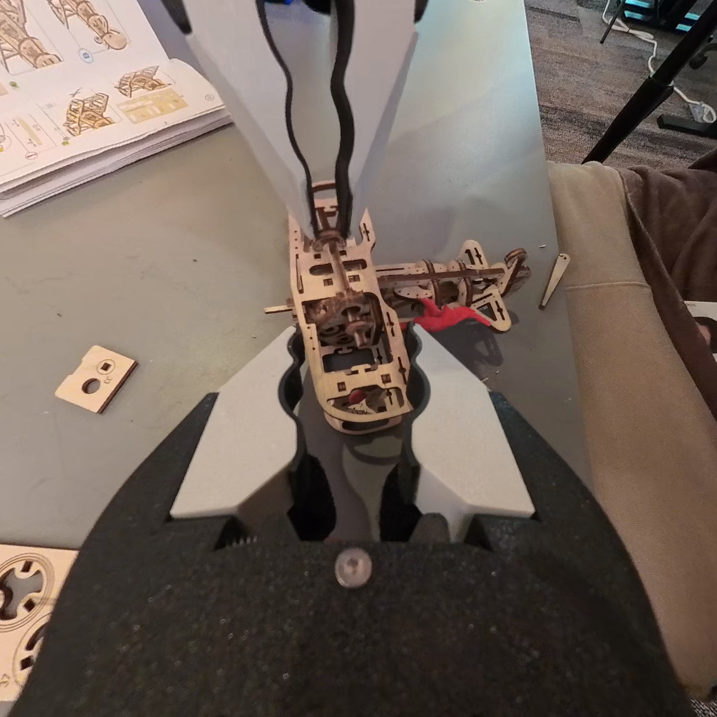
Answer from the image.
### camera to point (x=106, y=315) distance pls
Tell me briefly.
That's 168 millimeters.

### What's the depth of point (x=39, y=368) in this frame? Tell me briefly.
Approximately 153 millimeters.

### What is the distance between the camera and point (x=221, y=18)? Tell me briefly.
79 millimeters.

